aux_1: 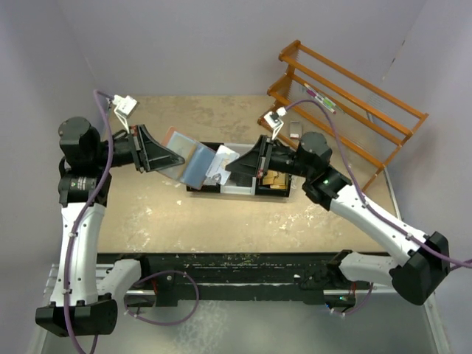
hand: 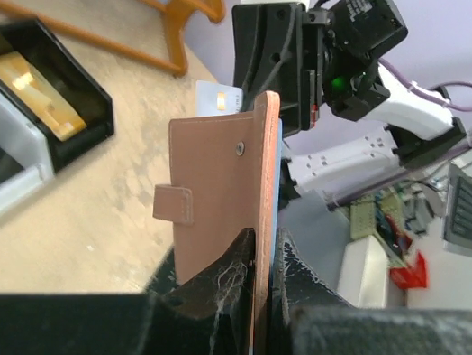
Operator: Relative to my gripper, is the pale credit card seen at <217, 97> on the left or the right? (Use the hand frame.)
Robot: Left.
